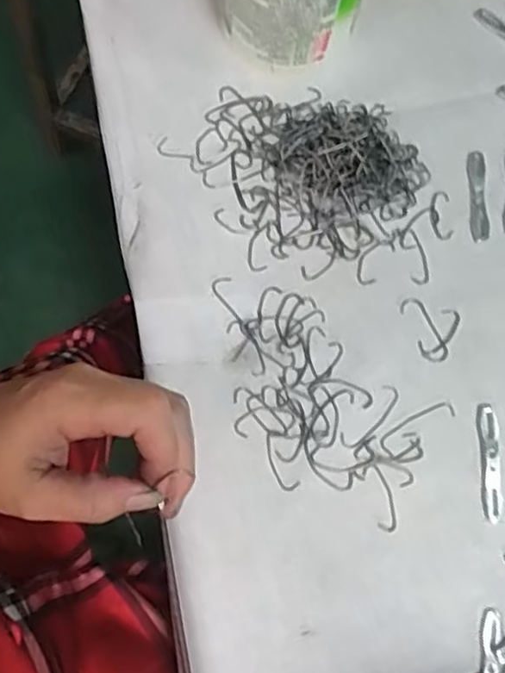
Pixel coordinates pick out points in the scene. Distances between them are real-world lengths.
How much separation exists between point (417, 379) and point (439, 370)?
0.016 m

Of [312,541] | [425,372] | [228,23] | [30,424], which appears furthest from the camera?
[228,23]

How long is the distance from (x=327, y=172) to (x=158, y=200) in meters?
0.116

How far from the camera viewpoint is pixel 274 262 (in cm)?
44.3

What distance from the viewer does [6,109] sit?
138.8 centimetres

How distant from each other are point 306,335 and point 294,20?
211 mm

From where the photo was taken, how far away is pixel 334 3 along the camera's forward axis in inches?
17.33

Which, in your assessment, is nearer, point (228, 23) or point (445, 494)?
point (445, 494)

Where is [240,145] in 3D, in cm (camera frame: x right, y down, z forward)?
(-1.3, -13.6, 47.0)

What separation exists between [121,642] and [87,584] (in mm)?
52

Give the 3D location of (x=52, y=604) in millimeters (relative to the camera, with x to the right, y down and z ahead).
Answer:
(-137, 183, 421)

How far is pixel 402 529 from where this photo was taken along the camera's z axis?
0.396m

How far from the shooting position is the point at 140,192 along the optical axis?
1.480 ft

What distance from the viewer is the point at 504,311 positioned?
1.465ft

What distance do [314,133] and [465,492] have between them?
0.818 ft

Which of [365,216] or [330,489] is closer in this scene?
[330,489]

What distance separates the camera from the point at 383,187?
1.500 feet

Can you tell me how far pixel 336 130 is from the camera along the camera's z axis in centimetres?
44.9

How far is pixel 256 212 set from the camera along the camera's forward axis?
1.488 ft

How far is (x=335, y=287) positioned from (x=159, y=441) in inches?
8.51

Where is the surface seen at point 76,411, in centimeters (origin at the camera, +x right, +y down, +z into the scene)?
(-7.3, 3.1, 25.4)

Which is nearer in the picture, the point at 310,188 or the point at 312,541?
the point at 312,541

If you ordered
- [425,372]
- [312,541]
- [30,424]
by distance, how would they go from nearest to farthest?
[30,424], [312,541], [425,372]
